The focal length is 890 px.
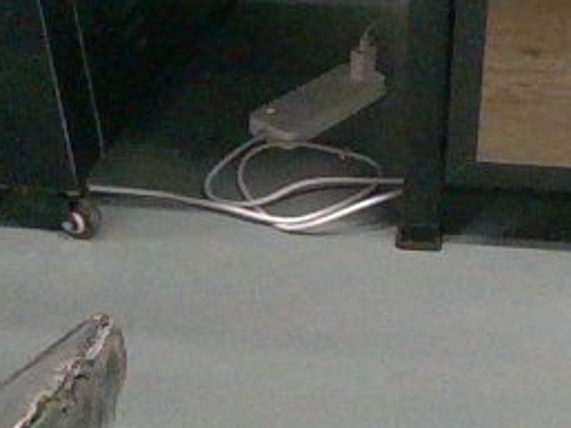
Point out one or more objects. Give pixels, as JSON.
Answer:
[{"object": "pale grey floor", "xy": [352, 333]}]

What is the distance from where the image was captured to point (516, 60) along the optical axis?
0.825 meters

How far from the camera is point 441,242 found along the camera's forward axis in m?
0.957

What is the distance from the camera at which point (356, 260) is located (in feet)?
3.132

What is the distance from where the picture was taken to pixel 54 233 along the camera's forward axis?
1.028 metres

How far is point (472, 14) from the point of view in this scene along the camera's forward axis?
0.798 m

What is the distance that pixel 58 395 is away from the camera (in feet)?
0.288
